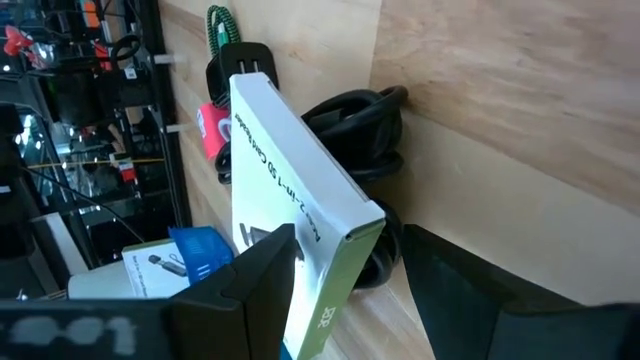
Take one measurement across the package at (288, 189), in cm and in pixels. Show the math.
Actual span ≈ 8.9 cm
Opposite edges: (232, 77), (345, 300)
Apparent span = sqrt((345 - 232)^2 + (300 - 77)^2) = 250 px
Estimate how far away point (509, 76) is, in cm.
8.5
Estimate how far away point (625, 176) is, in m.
0.070
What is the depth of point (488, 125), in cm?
9.3
